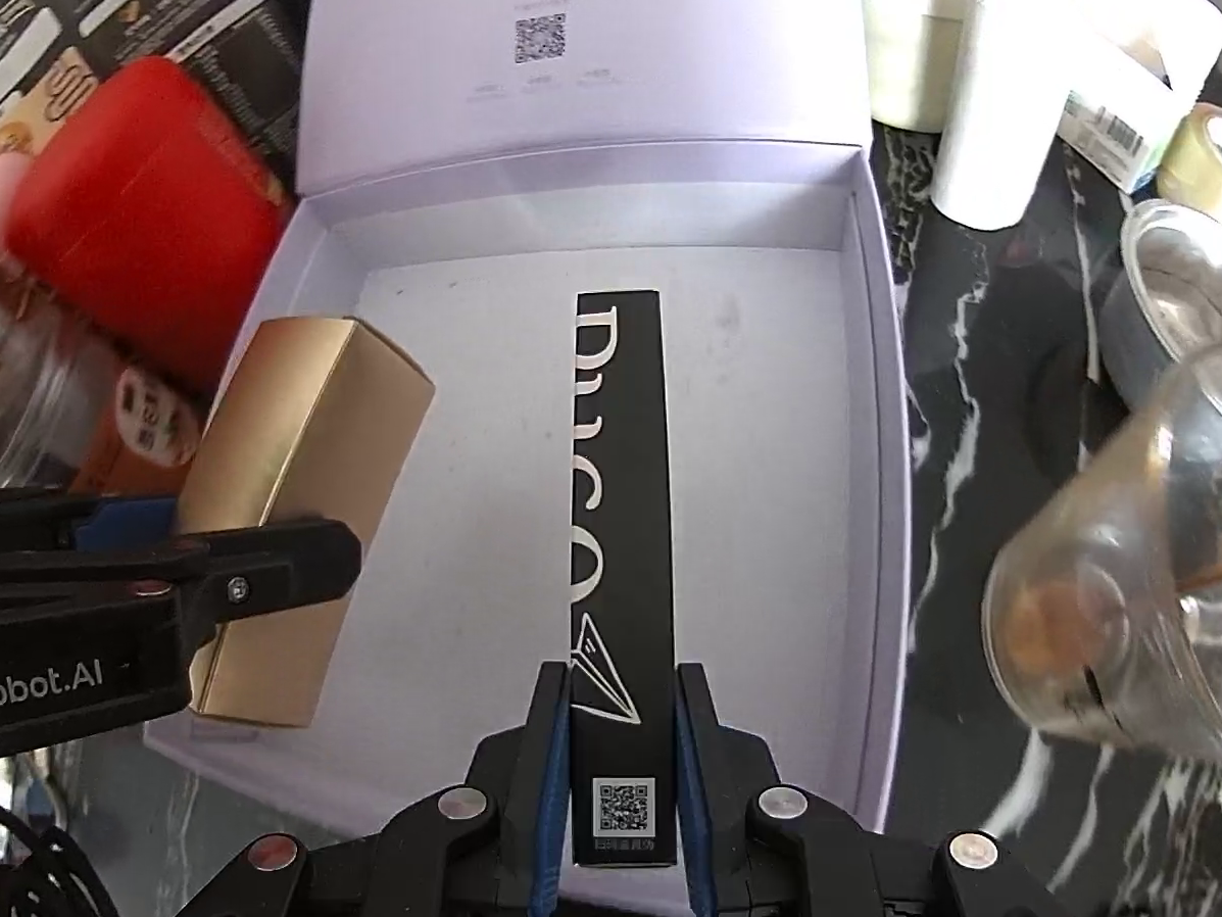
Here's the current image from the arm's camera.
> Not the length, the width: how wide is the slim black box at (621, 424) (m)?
0.018
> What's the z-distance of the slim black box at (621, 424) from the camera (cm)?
12.2
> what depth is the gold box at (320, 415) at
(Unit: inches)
5.2
